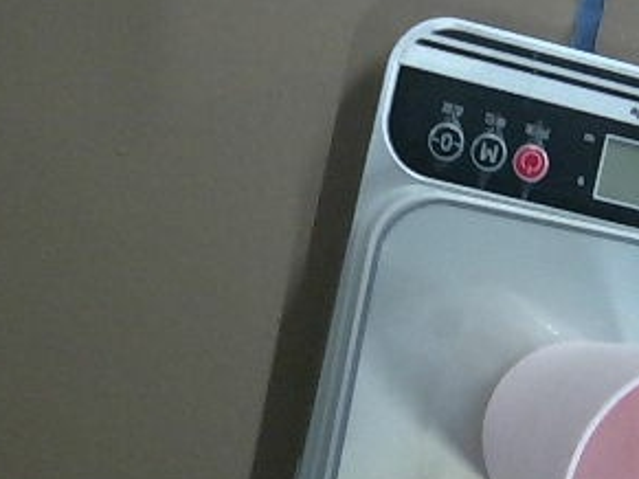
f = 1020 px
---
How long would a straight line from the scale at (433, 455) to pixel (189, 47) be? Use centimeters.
16.3
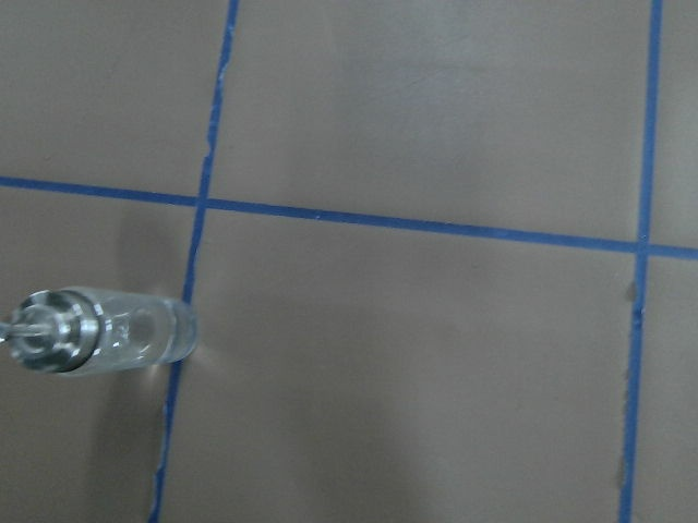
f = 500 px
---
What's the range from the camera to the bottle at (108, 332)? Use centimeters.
33.6
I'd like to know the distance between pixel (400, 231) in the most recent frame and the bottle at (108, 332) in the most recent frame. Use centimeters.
25.5
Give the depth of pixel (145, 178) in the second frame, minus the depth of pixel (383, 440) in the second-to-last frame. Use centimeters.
14.7
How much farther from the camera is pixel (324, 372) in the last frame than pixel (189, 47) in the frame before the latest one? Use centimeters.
10.5
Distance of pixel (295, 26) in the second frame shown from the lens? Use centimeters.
49.6
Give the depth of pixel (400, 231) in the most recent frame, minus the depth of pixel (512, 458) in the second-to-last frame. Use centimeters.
15.2
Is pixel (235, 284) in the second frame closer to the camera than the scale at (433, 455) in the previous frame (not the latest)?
Nope.
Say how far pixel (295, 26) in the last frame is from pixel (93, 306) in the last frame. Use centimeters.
33.0
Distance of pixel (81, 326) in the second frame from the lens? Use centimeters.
31.3
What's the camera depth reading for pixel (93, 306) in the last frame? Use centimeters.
32.7
